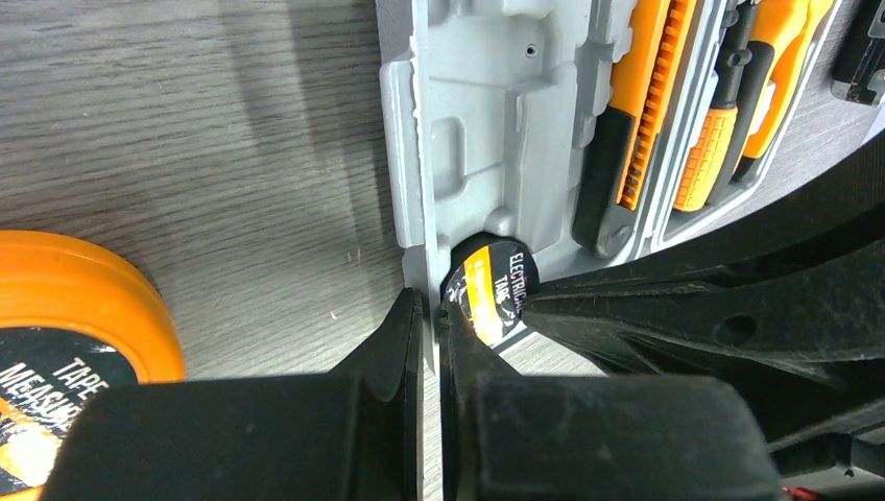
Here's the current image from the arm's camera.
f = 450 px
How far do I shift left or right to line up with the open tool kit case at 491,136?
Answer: Right by 1.8 cm.
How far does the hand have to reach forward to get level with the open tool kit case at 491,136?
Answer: 3.3 cm.
